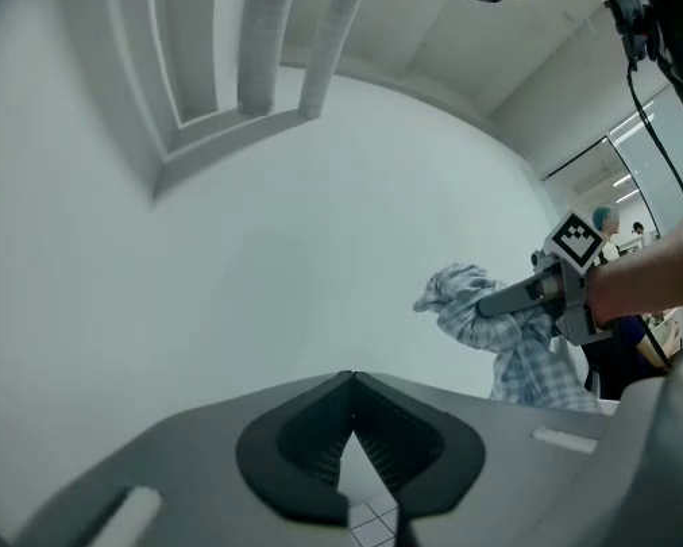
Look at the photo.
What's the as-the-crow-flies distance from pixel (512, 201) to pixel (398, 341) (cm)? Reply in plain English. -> Taking depth into account, pixel (512, 201) and pixel (398, 341) are 131.7 cm apart.
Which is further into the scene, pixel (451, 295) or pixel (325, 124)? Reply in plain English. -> Comparing how far pixel (451, 295) and pixel (325, 124) are from the camera, the farther is pixel (325, 124).
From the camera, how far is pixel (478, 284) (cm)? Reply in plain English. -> Relative to the camera, pixel (478, 284) sits at a depth of 23.9 cm.
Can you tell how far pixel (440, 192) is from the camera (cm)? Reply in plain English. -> The estimated depth of pixel (440, 192) from the camera is 81.6 cm.
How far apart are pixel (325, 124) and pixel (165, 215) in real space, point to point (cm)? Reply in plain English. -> The distance separating pixel (325, 124) and pixel (165, 215) is roughly 69.1 cm.
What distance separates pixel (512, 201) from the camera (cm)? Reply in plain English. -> Seen from the camera, pixel (512, 201) lies at a depth of 108.1 cm.
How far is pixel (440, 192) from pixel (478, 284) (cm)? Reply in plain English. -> Taking depth into account, pixel (440, 192) and pixel (478, 284) are 73.6 cm apart.
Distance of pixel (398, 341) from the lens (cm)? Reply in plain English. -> The distance between the camera and pixel (398, 341) comes out to 53.4 cm.
